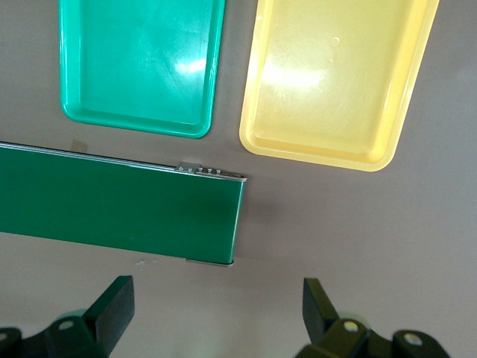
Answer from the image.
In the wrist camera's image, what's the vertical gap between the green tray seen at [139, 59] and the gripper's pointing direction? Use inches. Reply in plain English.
It's 8.8 inches up.
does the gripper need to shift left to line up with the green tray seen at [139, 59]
yes
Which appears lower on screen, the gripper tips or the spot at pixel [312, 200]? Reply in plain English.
The gripper tips are lower in the picture.
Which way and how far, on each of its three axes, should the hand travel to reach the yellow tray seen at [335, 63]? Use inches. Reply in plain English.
Approximately 6.7 inches right, 8.4 inches up and 13.1 inches forward.
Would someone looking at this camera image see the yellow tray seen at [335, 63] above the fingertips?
Yes.
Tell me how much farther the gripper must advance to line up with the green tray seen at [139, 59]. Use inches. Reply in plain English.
It's 13.5 inches.
